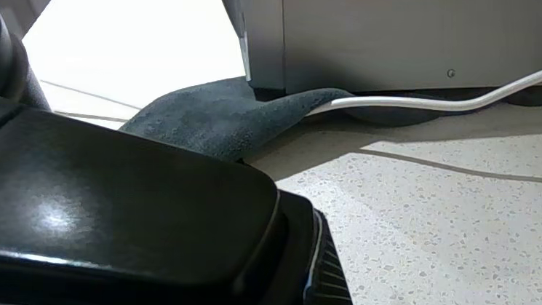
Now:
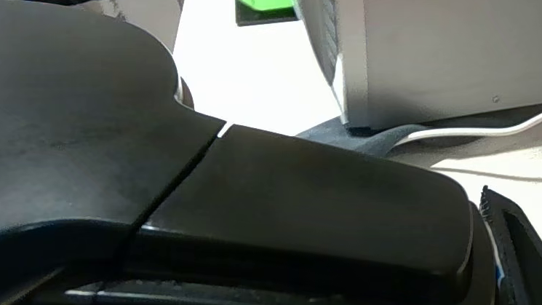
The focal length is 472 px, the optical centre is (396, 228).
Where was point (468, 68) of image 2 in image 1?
[417, 24]
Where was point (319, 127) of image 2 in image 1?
[217, 83]
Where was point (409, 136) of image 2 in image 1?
[331, 103]
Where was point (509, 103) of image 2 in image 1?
[467, 81]
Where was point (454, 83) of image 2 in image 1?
[398, 42]
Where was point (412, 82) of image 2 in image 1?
[342, 32]
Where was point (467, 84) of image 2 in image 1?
[415, 46]
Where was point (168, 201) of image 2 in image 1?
out of view
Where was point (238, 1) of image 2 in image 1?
out of view
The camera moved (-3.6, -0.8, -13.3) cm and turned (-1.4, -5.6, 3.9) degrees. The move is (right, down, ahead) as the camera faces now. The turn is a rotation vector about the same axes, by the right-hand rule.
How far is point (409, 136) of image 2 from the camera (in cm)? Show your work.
Match in image 1: (331, 103)
Lens distortion: small
Corrected for the turn = (331, 103) rotated by (1.4, 5.6, -3.9) degrees = (369, 95)
Parallax in y = 95 − 136 = -41 px
Pixels from centre = 95 − 228 = -133 px
Depth = (focal length × move down − pixels from centre × move ahead) ÷ parallax = (472 × (-0.8) − (-133) × (-13.3)) ÷ (-41) = (-377.6 − 1768.9) ÷ (-41) = -2146.5 ÷ (-41) = 52.4 cm
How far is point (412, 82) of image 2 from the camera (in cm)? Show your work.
Match in image 1: (342, 32)
Lens distortion: small
Corrected for the turn = (342, 32) rotated by (1.4, 5.6, -3.9) degrees = (374, 23)
Parallax in y = 23 − 82 = -59 px
Pixels from centre = 23 − 228 = -205 px
Depth = (focal length × move down − pixels from centre × move ahead) ÷ parallax = (472 × (-0.8) − (-205) × (-13.3)) ÷ (-59) = (-377.6 − 2726.5) ÷ (-59) = -3104.1 ÷ (-59) = 52.6 cm
